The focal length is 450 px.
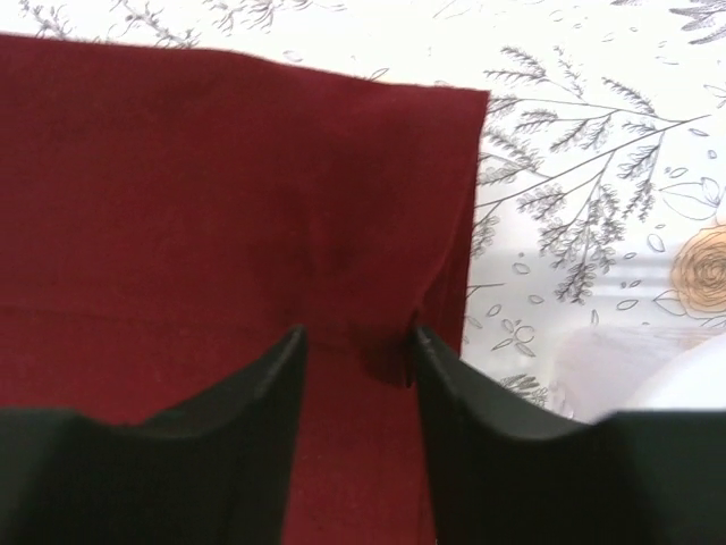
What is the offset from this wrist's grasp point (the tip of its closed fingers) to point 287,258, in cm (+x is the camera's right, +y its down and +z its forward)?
(-2.8, -2.7, 2.4)

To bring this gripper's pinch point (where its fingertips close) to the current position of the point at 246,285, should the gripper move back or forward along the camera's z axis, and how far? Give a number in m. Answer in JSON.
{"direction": "forward", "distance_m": 0.027}

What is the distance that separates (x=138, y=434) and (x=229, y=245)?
5.35 inches

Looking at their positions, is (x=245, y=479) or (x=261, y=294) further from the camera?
(x=261, y=294)

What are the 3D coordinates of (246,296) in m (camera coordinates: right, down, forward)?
(-0.047, 0.008, 0.178)

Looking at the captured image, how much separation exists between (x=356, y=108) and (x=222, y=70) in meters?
0.050

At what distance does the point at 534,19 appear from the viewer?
161 millimetres

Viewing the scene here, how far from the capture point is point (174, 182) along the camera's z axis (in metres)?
0.167

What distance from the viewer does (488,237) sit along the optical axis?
180mm

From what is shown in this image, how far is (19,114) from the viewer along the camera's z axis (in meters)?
0.163

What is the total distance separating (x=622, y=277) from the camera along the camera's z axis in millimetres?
186

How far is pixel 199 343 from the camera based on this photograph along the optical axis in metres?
0.184

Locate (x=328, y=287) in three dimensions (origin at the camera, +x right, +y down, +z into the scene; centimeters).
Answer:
(-1.4, 0.4, 17.5)

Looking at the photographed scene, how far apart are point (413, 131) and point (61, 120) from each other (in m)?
0.130

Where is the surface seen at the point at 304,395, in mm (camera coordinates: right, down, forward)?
(-25, 50, 190)

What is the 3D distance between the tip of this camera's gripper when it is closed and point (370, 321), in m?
0.025

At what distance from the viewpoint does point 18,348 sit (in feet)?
0.600

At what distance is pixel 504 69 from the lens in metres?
0.165

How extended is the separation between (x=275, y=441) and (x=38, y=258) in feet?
0.468

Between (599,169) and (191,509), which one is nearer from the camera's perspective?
(191,509)

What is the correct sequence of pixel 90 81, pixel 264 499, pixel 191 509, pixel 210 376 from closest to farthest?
1. pixel 191 509
2. pixel 264 499
3. pixel 90 81
4. pixel 210 376

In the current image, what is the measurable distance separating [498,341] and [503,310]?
0.55 inches

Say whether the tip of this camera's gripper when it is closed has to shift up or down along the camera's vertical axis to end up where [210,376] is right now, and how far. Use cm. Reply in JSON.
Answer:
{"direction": "down", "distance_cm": 2.3}

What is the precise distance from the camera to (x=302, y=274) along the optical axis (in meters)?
0.174

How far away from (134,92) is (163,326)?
9.0cm

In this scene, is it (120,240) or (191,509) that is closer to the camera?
(191,509)

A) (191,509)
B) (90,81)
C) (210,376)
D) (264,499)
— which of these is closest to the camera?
(191,509)
